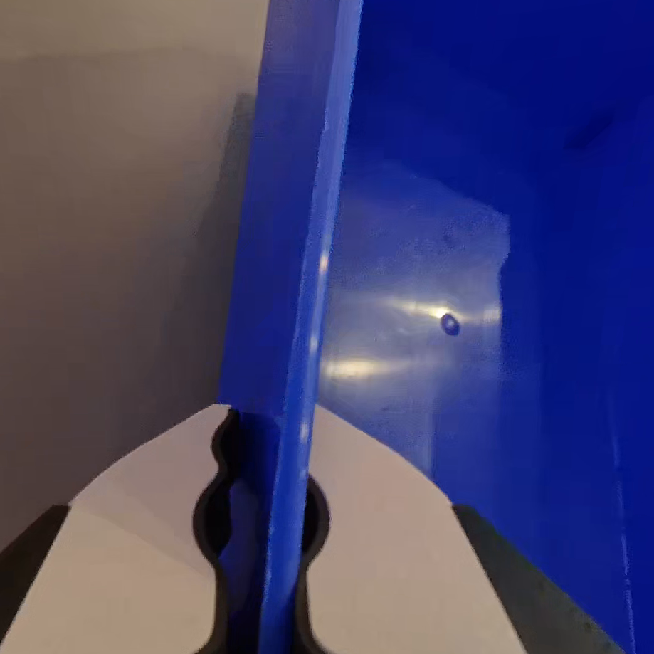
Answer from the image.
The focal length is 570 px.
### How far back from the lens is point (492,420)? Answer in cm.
22.9

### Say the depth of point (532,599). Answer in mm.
74

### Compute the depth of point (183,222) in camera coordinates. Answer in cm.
22.5

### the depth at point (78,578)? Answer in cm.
7.0

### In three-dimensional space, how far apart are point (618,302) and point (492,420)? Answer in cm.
9.7

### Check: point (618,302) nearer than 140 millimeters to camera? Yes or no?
no

